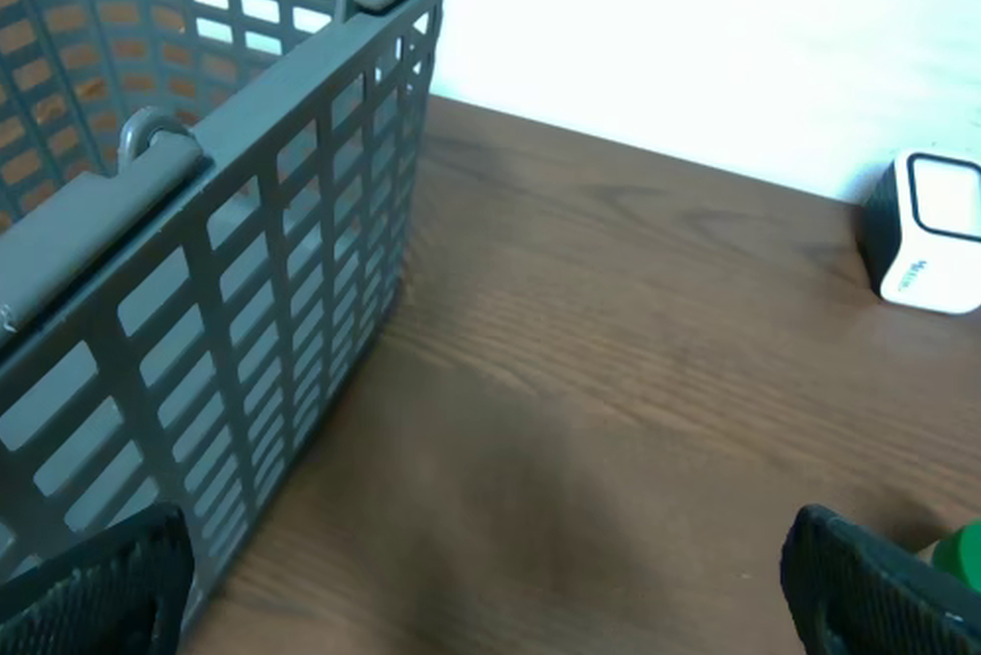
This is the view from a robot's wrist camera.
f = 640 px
Say the depth of the basket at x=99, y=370. Answer in cm. Digits only.
=> 15.4
How far should you strafe to line up with the basket? Answer in cm. Digits only. Use signs: + is right.
=> -9.3
